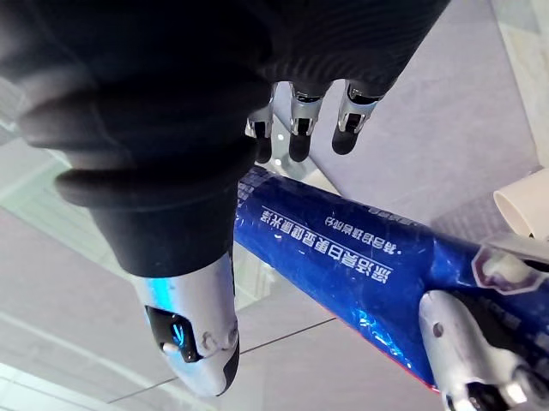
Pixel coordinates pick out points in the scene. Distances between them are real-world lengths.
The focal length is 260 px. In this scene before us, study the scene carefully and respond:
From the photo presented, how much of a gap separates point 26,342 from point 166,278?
105.0cm

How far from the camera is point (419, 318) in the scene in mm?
92

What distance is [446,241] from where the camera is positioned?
9.5cm

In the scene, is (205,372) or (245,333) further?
(245,333)

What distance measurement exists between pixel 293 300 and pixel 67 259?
21.75 inches

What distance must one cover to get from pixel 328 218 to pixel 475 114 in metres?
0.481

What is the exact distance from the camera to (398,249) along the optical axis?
98 mm

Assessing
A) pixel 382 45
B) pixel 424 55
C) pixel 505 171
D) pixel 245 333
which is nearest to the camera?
pixel 382 45

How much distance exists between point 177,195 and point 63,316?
2.889 ft

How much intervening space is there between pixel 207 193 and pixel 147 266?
25mm

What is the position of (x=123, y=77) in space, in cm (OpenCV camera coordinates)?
(-2.3, -2.1, 4.0)

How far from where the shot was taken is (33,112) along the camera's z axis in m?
0.046

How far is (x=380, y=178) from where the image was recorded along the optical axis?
1.752 feet

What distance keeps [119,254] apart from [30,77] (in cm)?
3.9

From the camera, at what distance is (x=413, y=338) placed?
0.309ft

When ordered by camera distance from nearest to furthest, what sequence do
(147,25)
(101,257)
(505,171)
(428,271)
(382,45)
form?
(147,25) → (382,45) → (428,271) → (505,171) → (101,257)

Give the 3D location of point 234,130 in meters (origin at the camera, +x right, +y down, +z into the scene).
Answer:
(-0.007, -0.018, 0.054)

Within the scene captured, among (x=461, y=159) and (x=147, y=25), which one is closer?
(x=147, y=25)

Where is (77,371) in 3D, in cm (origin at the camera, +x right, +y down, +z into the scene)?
(-61.3, 50.4, 82.3)

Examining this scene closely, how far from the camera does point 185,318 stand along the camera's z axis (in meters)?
0.072

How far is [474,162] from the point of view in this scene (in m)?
0.490

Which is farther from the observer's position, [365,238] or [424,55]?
[424,55]

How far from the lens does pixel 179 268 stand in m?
0.065
